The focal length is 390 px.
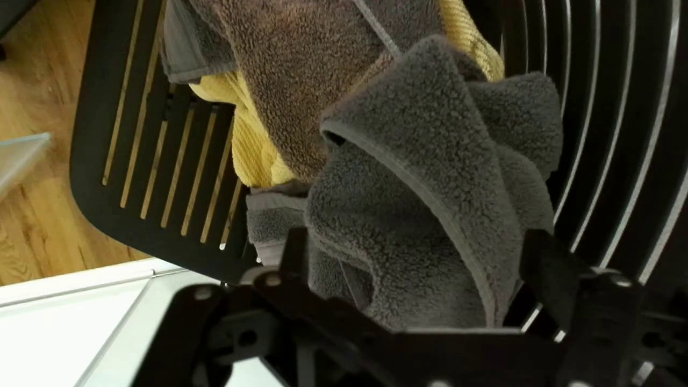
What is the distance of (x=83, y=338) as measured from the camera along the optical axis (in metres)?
0.790

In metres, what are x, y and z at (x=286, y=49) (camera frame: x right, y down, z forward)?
(-0.047, -0.116, 0.315)

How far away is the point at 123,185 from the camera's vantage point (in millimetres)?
479

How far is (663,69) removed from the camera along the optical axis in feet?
0.861

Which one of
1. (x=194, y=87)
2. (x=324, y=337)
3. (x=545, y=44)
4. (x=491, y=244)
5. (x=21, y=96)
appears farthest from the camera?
(x=21, y=96)

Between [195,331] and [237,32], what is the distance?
27.7 centimetres

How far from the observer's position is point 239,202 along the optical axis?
51.8cm

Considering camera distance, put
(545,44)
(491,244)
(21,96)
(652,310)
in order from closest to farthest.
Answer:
(652,310) < (491,244) < (545,44) < (21,96)

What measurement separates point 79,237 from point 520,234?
1.045 meters

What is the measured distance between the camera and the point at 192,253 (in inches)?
20.67

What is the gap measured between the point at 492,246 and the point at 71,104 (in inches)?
38.61

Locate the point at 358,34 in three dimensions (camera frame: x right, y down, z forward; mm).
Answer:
(11, -130, 319)

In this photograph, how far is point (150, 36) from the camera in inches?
17.44

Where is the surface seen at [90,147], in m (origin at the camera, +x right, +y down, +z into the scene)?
(-0.300, -0.056, 0.465)

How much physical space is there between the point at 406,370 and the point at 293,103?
283 mm

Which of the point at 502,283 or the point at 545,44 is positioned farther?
the point at 545,44

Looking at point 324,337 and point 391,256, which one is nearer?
point 324,337

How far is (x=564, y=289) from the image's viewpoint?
13.1cm

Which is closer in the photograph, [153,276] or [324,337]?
[324,337]

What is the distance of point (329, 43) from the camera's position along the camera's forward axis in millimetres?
315

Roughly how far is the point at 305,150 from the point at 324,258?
97 millimetres

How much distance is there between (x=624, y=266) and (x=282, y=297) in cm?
28.2

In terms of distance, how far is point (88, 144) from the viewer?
1.523 ft
